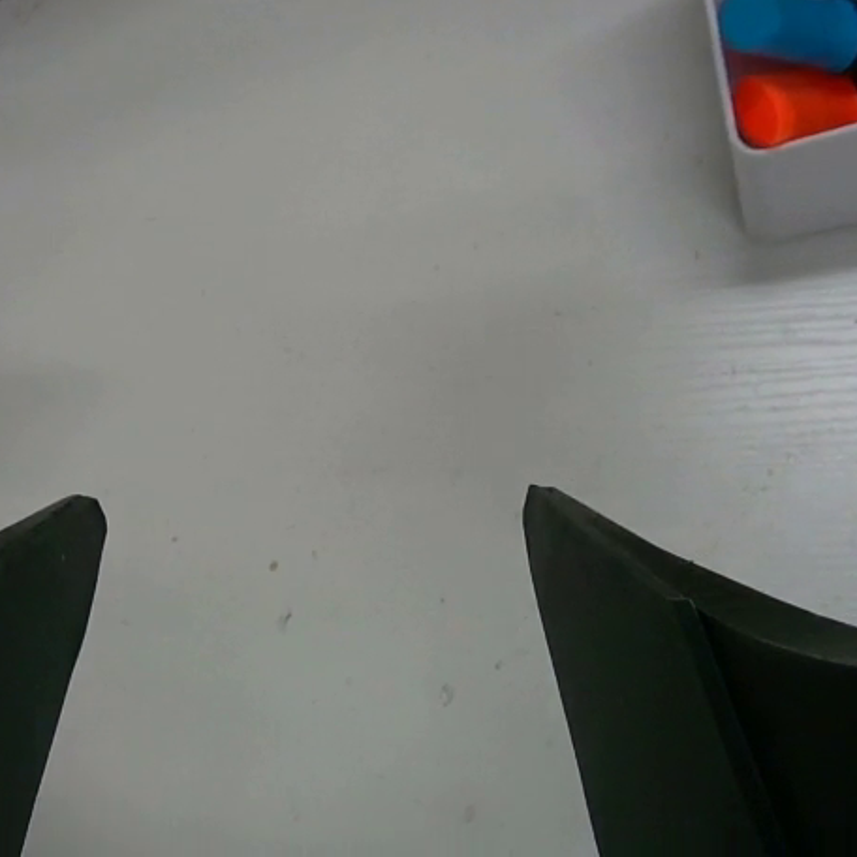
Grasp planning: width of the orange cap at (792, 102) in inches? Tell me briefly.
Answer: Looks like 0.9 in.
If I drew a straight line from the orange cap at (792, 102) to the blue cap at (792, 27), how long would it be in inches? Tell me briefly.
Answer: Roughly 0.8 in.
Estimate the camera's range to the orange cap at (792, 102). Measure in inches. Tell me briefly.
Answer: 9.0 in or so.
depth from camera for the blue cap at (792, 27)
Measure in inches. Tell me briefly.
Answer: 8.7 in from the camera.
